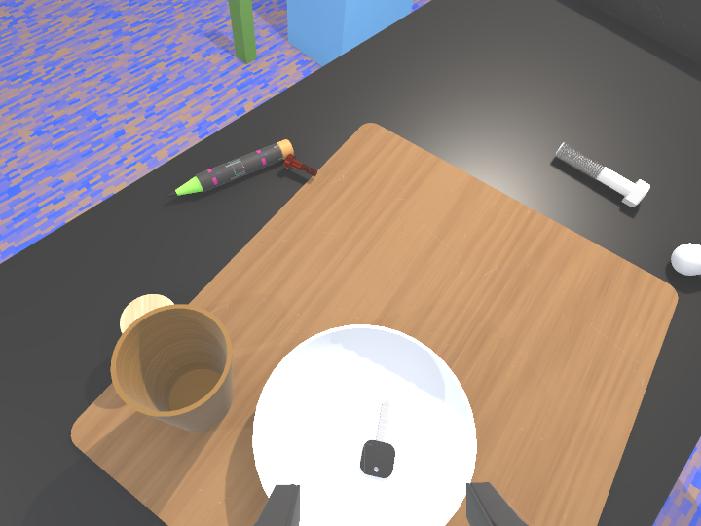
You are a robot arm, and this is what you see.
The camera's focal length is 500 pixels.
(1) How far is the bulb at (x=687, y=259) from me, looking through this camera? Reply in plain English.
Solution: The bulb at (x=687, y=259) is at a depth of 47.7 centimetres.
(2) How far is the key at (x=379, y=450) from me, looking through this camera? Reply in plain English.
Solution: The key at (x=379, y=450) is at a depth of 38.2 centimetres.
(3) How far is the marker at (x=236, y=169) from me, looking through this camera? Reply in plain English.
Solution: The marker at (x=236, y=169) is at a depth of 49.9 centimetres.
